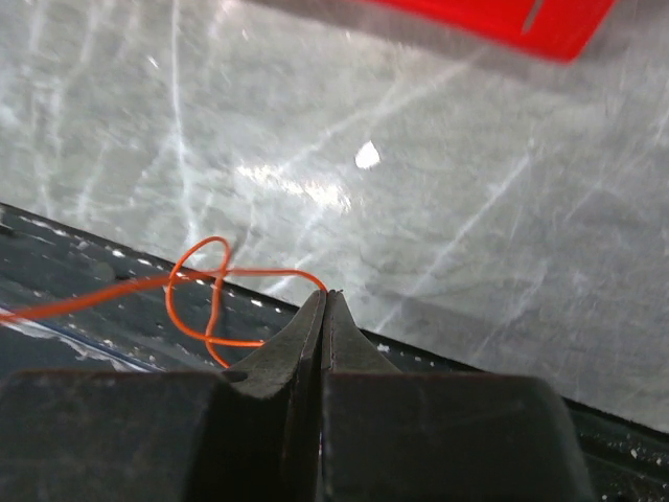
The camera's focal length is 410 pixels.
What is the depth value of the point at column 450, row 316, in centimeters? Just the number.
16.8

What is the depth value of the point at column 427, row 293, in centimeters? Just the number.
16.8

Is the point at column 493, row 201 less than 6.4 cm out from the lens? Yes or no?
no

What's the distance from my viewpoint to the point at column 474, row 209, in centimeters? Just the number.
15.4

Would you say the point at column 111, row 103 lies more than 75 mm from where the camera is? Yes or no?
yes

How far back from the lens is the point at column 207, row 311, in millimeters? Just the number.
203

